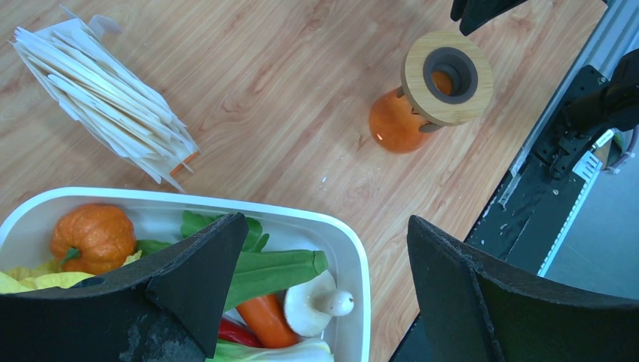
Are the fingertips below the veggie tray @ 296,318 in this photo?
no
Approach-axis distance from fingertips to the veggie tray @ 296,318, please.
approximately 0.029 metres
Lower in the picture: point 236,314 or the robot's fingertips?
point 236,314
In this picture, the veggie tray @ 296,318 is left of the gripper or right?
left
